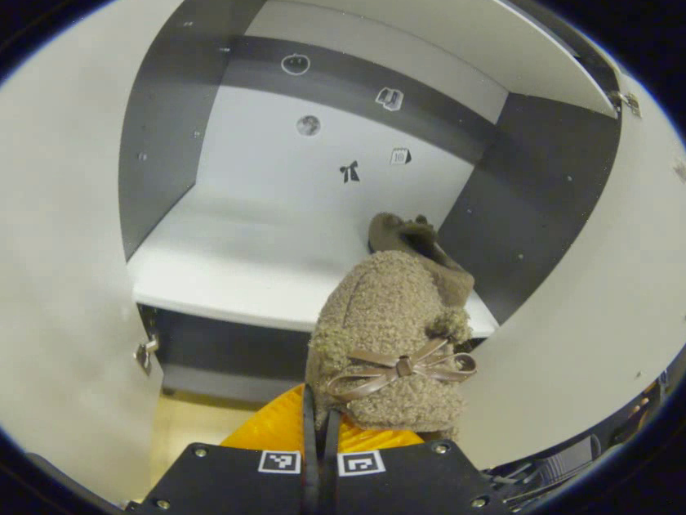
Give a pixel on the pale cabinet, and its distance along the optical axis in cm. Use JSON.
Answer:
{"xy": [248, 264], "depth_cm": 30.3}

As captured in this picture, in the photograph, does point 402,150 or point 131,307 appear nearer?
point 131,307

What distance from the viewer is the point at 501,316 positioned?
37.2 cm

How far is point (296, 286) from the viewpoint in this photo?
305mm

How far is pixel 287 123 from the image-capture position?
361mm

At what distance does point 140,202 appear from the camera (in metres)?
0.20

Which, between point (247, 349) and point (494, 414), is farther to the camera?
point (247, 349)

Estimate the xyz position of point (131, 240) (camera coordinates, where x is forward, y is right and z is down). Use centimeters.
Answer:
(20.8, -22.1, -2.1)

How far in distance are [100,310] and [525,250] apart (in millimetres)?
540

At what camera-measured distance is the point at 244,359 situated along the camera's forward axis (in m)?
0.40

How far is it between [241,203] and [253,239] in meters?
0.11

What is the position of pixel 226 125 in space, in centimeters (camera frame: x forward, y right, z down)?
(33.8, -18.0, -24.3)

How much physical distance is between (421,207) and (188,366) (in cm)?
55.9

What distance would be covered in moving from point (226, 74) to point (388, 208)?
1.340 ft

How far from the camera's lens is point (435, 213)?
1.758 feet

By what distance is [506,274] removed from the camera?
383mm

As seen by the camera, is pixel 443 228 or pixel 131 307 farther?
pixel 443 228

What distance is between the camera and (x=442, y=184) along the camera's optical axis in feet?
1.61
